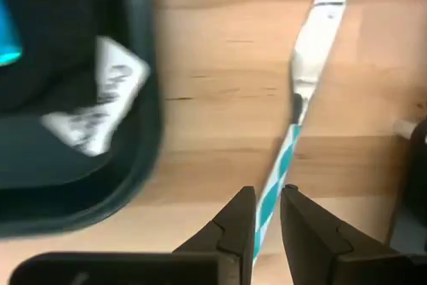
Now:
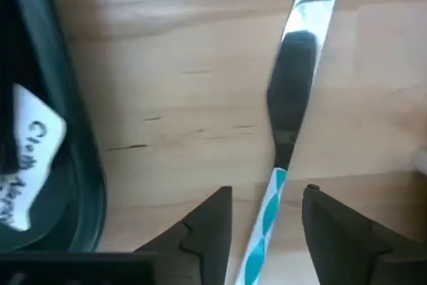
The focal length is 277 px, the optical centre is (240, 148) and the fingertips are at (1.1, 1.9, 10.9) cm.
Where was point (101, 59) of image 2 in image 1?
[168, 23]
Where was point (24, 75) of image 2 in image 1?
[108, 26]
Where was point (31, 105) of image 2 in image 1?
[114, 52]
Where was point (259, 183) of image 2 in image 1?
[278, 137]
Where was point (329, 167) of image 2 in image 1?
[333, 127]
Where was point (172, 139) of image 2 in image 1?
[212, 95]
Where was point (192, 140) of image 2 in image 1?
[228, 97]
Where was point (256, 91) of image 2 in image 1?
[281, 61]
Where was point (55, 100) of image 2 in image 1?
[138, 50]
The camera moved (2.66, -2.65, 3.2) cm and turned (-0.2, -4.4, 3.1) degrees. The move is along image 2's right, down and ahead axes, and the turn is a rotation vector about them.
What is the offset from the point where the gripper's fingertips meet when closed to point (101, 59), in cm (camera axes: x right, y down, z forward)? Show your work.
Match in image 1: (168, 23)
Lens distortion: small
Without the rotation = (168, 23) rotated by (0.2, 4.4, -3.1) degrees = (184, 27)
Disparity in x = 184 - 101 = 83 px
Pixels from centre = 184 - 240 = -56 px
Depth = (focal length · move right - pixels from centre · move ahead) / disparity = (277 · 2.66 - (-56) · 3.2) / 83 = (736.82 - (-179.2)) / 83 = 916.02 / 83 = 11.0 cm
Right of the camera = (x - centre x) · depth / focal length = (101 - 240) · 11.0 / 277 = -5.5 cm
Down from the camera = (y - centre y) · depth / focal length = (59 - 148) · 11.0 / 277 = -3.5 cm
From the fingertips = (right, down, depth) - fingertips = (-5.5, -3.5, 11.0) - (1.1, 1.9, 10.9) = (-6.6, -5.4, 0.1) cm
Would the fingertips close on that exact spot? no
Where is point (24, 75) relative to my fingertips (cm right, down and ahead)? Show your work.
Match in image 1: (108, 26)
Lens distortion: small
Without the rotation = (108, 26) rotated by (0.2, 4.4, -3.1) degrees = (127, 35)
Disparity in x = 127 - 24 = 103 px
Pixels from centre = 127 - 240 = -113 px
Depth = (focal length · move right - pixels from centre · move ahead) / disparity = (277 · 2.66 - (-113) · 3.2) / 103 = (736.82 - (-361.6)) / 103 = 1098.42 / 103 = 10.7 cm
Right of the camera ≈ -8.5 cm
Down from the camera ≈ -2.9 cm
From the fingertips = (right, down, depth) - fingertips = (-8.5, -2.9, 10.7) - (1.1, 1.9, 10.9) = (-9.6, -4.8, -0.2) cm
Would the fingertips close on that exact spot? no
